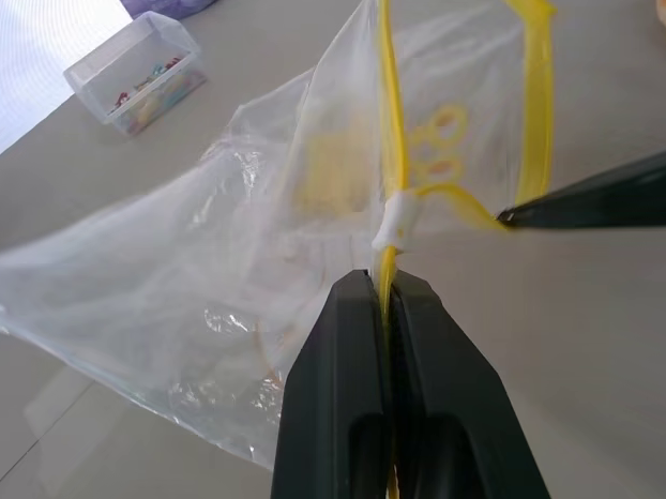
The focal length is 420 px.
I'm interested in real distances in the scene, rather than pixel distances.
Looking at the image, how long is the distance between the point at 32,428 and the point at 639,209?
29.6 centimetres

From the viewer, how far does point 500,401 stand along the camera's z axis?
0.198 feet

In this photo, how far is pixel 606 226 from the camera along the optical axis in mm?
107

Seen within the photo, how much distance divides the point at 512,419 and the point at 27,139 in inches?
27.15

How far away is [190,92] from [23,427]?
1.041ft

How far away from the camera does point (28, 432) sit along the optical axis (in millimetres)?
233

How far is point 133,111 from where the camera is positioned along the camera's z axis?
41.1 centimetres

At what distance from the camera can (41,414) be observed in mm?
237

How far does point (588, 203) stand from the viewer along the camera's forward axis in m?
0.109

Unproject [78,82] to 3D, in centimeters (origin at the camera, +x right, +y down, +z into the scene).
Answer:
(-26.7, -17.5, 44.0)

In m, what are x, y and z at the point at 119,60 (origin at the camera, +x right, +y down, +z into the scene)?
(-0.233, -0.206, 0.458)

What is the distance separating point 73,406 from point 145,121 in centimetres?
28.4

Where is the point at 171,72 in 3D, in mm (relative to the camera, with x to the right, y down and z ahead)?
(-157, -173, 411)

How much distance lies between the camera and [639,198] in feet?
0.330

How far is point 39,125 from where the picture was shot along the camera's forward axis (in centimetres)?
58.0

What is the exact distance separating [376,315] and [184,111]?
14.99 inches

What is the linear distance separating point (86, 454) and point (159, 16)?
432mm

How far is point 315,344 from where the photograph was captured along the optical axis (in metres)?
0.071
